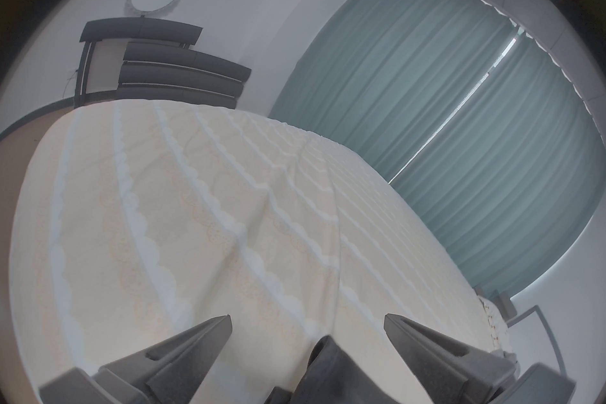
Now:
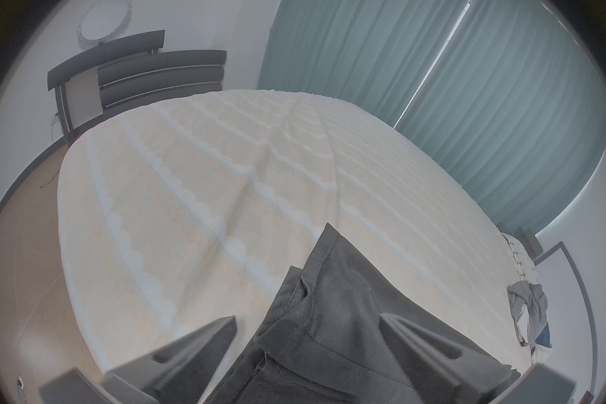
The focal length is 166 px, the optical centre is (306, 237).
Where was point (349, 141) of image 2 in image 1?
[353, 198]
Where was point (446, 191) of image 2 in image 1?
[434, 258]
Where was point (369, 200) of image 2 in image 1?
[368, 278]
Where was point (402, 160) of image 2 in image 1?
[398, 223]
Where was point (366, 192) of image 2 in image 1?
[366, 268]
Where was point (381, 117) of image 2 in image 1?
[380, 170]
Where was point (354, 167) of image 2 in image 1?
[356, 232]
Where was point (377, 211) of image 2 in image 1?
[375, 293]
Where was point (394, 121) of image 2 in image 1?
[391, 176]
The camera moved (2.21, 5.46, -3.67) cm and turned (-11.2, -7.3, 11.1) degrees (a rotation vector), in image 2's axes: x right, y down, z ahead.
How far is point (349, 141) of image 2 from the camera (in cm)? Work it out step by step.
Match in image 1: (353, 198)
Lens distortion: too large to triangulate
Depth by eye: about 38.1 cm
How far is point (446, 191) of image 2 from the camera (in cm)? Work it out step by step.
Match in image 1: (434, 258)
Lens distortion: too large to triangulate
Depth by eye: about 50.9 cm
